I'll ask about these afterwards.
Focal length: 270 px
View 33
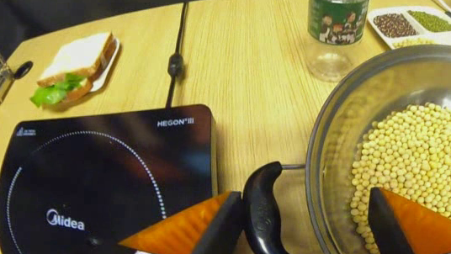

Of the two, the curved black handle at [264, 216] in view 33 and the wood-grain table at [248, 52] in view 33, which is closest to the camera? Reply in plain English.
The curved black handle sits closer.
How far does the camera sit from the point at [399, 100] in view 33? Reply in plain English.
Its depth is about 21.9 cm.
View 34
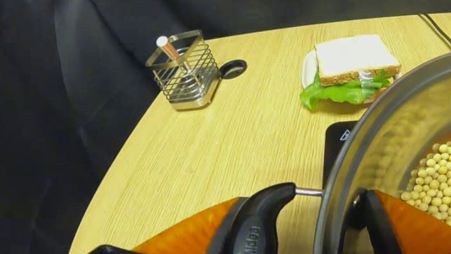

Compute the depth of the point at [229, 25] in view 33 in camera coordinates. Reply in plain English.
Estimated at 42.3 cm.
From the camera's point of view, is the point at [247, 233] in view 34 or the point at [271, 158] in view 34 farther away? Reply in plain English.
I'd go with the point at [271, 158] in view 34.
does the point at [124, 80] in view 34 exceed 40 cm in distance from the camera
Yes.
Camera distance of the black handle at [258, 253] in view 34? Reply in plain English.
Somewhere near 9.9 cm.
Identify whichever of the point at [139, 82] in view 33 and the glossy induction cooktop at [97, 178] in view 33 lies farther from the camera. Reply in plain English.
I think the point at [139, 82] in view 33.
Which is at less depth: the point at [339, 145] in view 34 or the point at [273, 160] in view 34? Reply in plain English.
Closer: the point at [339, 145] in view 34
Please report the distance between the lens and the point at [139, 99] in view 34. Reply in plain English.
It's roughly 74.9 cm from the lens.
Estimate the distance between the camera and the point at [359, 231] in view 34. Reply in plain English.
The depth is 12.1 cm.
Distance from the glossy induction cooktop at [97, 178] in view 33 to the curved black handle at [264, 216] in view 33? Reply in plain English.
Close to 15.4 cm.
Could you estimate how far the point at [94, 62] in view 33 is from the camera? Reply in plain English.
Roughly 34.9 cm from the viewpoint.
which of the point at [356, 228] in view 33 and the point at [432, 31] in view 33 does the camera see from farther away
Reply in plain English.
The point at [432, 31] in view 33.
